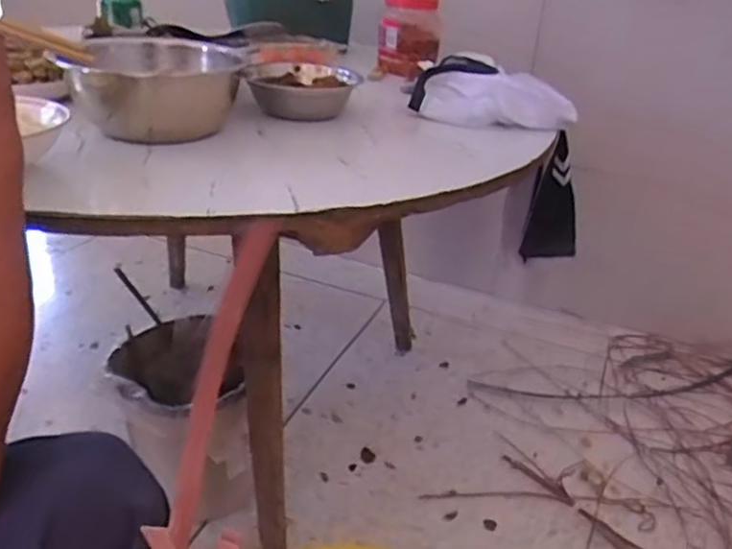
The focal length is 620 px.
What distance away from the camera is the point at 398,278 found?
54.26 inches

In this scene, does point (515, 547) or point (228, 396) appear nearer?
point (228, 396)

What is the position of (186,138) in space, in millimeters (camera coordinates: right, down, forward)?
(-206, -156, 733)

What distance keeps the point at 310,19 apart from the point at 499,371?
2.836 ft

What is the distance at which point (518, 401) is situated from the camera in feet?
4.31

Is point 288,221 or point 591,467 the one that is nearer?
point 288,221

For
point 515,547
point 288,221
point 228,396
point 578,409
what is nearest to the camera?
point 288,221

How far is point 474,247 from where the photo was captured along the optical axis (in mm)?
1589

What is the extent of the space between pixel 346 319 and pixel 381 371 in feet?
0.81

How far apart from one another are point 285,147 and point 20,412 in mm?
840

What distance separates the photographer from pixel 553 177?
100.4 centimetres

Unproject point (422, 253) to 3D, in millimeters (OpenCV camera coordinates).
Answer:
(153, -55, 1668)

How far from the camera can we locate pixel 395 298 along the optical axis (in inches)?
54.72

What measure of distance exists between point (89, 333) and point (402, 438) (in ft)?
2.47

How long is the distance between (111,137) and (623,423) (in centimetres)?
108.0

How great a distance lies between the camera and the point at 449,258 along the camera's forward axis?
1.66m

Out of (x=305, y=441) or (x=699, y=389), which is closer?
(x=305, y=441)

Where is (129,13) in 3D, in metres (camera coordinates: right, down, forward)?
(-0.385, -0.425, 1.043)

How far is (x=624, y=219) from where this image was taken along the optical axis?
1.65m

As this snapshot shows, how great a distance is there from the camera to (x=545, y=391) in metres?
1.34

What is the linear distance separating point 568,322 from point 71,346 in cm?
119.6

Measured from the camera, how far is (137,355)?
98.1cm

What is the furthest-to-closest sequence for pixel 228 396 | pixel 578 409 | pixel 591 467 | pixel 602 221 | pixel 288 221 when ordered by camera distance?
pixel 602 221 > pixel 578 409 > pixel 591 467 > pixel 228 396 > pixel 288 221
